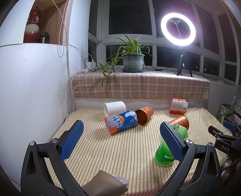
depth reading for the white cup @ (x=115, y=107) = 42 centimeters.
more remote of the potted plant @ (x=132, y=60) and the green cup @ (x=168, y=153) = The potted plant.
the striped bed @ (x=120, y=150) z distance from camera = 26 centimeters.
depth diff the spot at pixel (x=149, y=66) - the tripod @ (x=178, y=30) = 75 centimeters.
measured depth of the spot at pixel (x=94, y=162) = 21 centimeters.
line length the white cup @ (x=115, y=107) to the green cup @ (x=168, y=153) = 30 centimeters.
